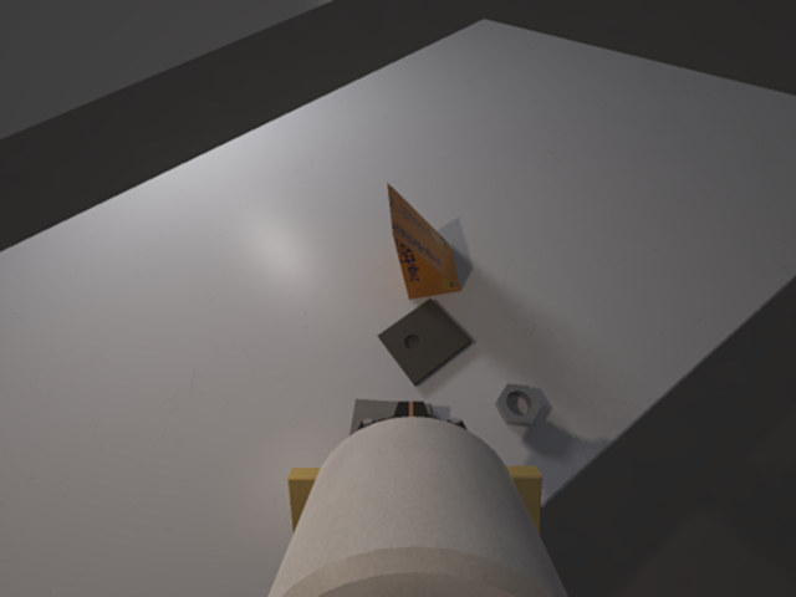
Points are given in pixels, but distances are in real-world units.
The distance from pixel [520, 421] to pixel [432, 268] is 6 inches.
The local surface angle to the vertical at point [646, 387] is 90°.
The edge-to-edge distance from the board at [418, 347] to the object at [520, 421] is 2 inches.
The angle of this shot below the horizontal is 57°.
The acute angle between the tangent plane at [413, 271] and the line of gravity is 0°.
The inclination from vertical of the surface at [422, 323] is 90°.
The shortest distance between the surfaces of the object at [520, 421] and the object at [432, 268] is 5 inches.
